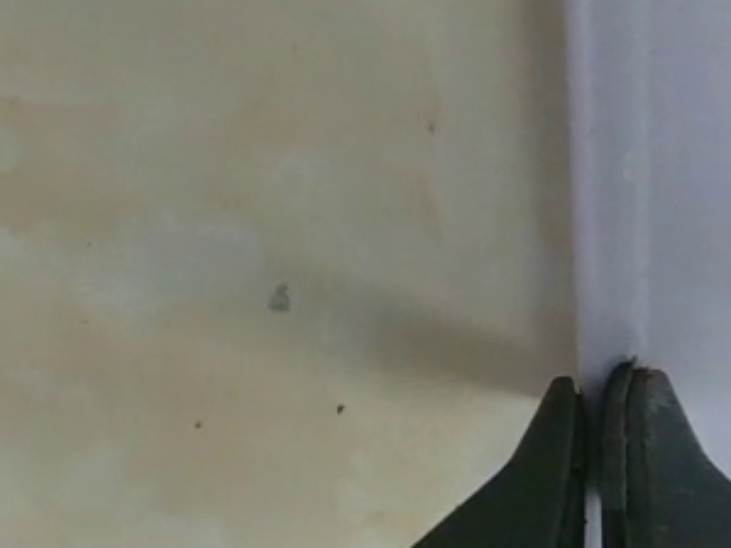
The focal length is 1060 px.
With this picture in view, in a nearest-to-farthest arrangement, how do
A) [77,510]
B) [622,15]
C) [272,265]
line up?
[622,15] < [272,265] < [77,510]

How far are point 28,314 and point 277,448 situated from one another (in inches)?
1.52

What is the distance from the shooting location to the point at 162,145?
145mm

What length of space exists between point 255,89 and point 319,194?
1.6cm

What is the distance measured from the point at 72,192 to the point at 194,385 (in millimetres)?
32

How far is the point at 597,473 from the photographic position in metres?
0.14

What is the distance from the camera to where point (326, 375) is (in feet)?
0.51

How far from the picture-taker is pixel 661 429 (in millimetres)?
121

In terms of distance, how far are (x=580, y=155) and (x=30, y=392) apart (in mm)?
85

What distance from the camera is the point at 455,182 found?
14.1cm

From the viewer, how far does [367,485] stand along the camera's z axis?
164 mm

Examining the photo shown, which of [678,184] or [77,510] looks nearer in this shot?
[678,184]

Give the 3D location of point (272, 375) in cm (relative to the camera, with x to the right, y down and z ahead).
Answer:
(-1.2, 1.4, 15.8)

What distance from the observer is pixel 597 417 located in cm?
15.0

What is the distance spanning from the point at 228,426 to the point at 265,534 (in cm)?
2.0

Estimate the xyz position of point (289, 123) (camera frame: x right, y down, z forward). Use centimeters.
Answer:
(-0.9, -1.9, 14.1)

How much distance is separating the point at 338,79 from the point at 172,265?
3.5 cm

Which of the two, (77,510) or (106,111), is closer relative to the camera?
(106,111)

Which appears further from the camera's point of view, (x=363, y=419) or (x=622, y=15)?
(x=363, y=419)

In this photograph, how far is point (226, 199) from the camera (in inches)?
5.78

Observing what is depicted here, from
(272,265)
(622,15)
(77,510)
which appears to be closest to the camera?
(622,15)

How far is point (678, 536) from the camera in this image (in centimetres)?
8.9

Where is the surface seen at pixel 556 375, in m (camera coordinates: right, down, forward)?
(0.028, 0.015, 0.151)
